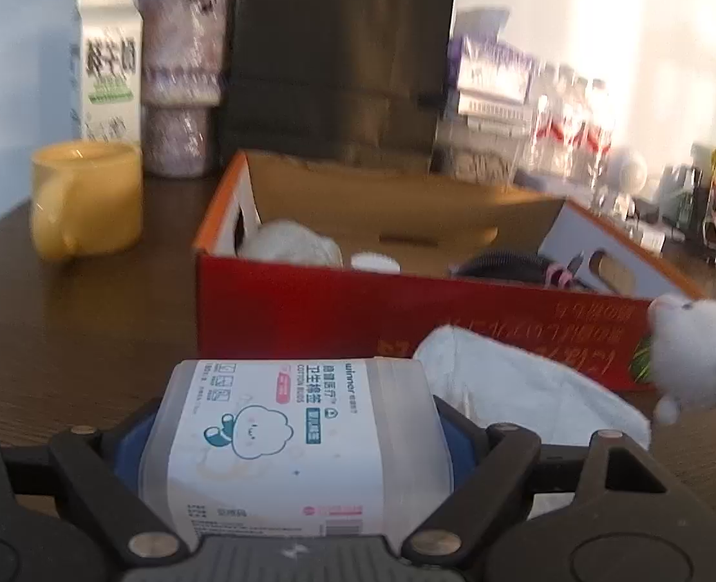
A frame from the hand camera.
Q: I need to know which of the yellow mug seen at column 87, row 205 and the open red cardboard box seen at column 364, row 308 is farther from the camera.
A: That's the yellow mug.
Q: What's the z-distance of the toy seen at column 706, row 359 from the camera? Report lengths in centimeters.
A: Approximately 17.3 centimeters.
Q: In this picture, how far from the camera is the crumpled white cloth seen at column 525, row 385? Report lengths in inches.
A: Somewhere near 7.6 inches.
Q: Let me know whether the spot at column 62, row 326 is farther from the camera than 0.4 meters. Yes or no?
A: No
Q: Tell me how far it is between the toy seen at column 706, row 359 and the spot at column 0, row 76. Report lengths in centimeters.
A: ~88.5 centimeters
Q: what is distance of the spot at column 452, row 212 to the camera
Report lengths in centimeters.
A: The depth is 45.0 centimeters.
